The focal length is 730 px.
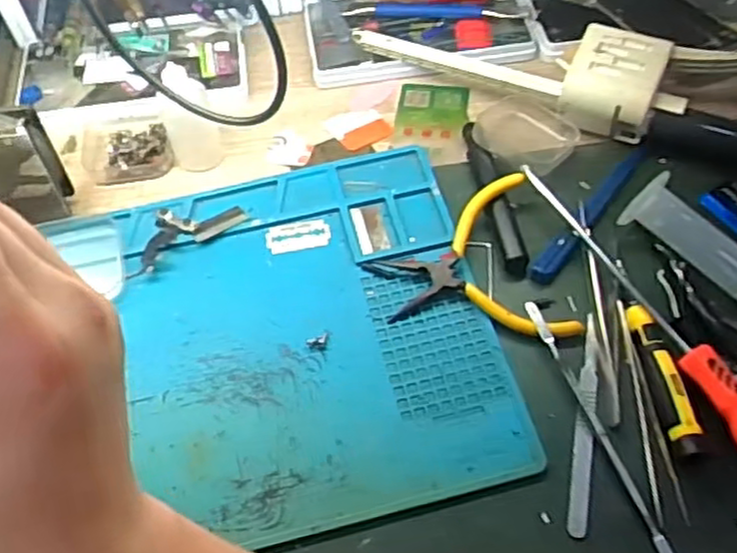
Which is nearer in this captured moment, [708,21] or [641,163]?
[641,163]

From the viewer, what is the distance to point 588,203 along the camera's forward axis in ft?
1.650

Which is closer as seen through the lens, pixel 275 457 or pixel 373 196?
pixel 275 457

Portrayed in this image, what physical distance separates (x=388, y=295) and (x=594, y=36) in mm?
243

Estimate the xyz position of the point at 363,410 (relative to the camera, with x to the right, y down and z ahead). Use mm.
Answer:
(-3, 77, 418)

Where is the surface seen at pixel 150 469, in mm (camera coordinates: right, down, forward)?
(-120, 107, 405)

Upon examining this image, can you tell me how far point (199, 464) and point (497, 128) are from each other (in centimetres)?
32.7

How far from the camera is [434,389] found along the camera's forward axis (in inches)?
16.70

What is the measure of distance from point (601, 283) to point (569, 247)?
0.108ft

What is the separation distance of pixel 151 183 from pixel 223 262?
0.328ft

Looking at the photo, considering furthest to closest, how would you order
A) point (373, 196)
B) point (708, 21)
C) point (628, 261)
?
point (708, 21), point (373, 196), point (628, 261)

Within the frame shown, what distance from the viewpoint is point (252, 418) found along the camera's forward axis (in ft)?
1.375

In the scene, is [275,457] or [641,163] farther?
[641,163]

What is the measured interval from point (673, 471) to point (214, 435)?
248 mm

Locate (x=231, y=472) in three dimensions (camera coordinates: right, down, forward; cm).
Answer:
(-7.5, 10.8, 40.2)

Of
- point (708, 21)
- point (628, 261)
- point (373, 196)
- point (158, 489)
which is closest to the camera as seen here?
point (158, 489)

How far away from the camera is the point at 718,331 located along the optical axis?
1.358 feet

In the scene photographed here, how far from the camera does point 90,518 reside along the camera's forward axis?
189mm

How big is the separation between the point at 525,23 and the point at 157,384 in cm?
40.6

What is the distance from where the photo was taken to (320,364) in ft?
1.431

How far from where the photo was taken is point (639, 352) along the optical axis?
415 millimetres

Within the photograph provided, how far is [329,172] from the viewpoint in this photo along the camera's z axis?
0.517m

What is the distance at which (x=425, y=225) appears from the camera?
49.2 centimetres
